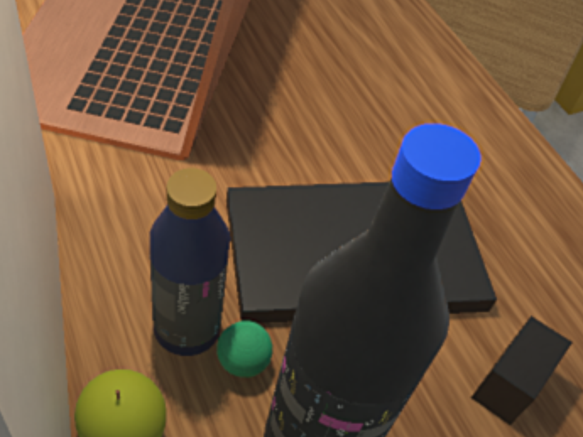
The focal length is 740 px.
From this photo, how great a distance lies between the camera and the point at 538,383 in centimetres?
53.0

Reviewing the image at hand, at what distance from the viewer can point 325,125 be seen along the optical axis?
0.730 m

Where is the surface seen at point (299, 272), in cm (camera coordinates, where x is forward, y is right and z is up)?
(59.5, 0.6, -4.3)

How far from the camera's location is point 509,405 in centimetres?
54.5

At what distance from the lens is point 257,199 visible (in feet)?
2.084

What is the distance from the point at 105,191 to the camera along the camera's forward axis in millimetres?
645

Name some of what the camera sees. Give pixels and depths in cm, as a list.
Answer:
- bottle [188,265]: 46.4 cm
- block [521,370]: 53.5 cm
- laptop [144,34]: 76.4 cm

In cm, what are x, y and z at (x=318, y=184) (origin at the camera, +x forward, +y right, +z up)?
(65.5, 2.2, 2.9)

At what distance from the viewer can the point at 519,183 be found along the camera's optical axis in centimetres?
71.4

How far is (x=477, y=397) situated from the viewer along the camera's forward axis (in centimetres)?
56.2

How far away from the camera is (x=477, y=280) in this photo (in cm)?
61.3
